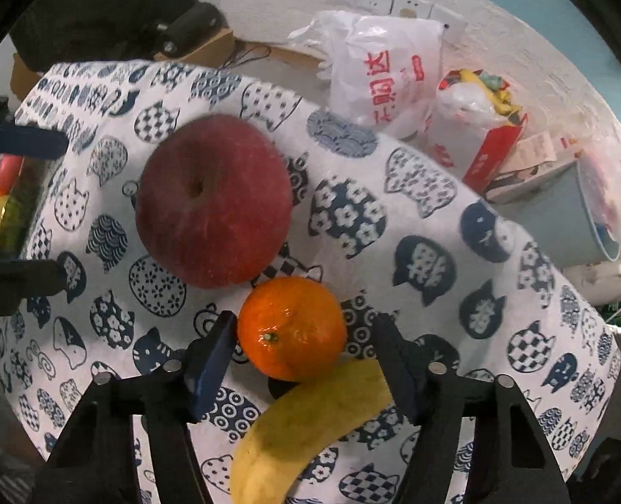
depth from camera for the surface at <153, 275>
Tell me briefly. The depth is 133 mm.
What is the depth value of the surface at <468, 279>? Tell me briefly. It's about 123 mm away.
How far does the surface at <515, 187> lie from the point of view of this shot? Tell me briefly. Maybe 435 mm.
Tell me which of the surface at <250, 205> and the surface at <253, 378> sits nearer to the lens. Tell me briefly. That's the surface at <250, 205>.
Could you estimate how far the surface at <273, 190> is from the camera? Tell me briefly. The depth is 87 mm.
